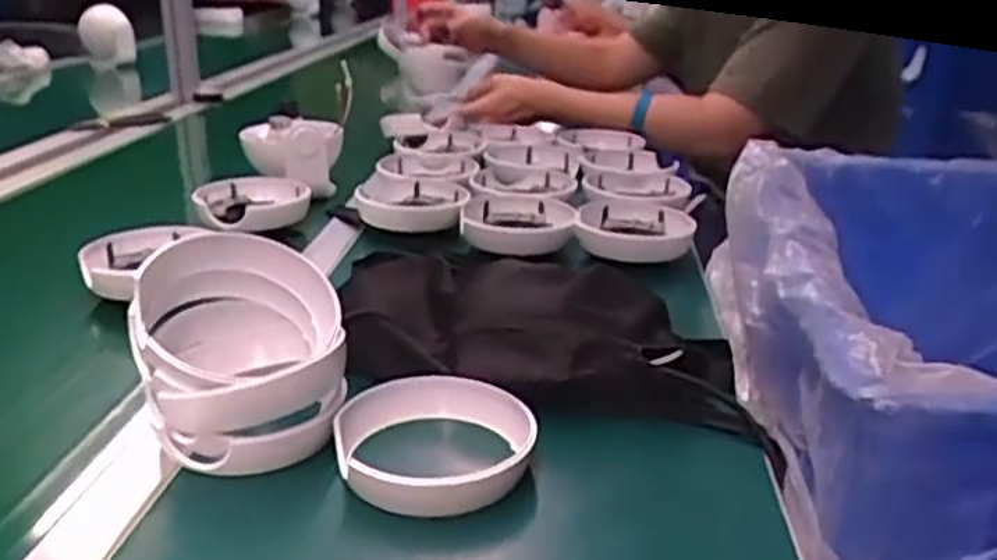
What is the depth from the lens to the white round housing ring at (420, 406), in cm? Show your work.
Edges: (334, 443), (536, 443)
Real span across the line of sight ≈ 11.9 cm
Apparent span = 536 − 334 = 202 px
Focal length ≈ 870 px
Depth = focal length × real span / apparent span = 870 × 11.9 / 202 = 51.3 cm
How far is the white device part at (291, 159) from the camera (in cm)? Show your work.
Edges: (239, 140), (343, 140)
Real span across the line of sight ≈ 12.0 cm
Apparent span = 343 − 239 = 104 px
Depth = focal length × real span / apparent span = 870 × 12.0 / 104 = 100.4 cm
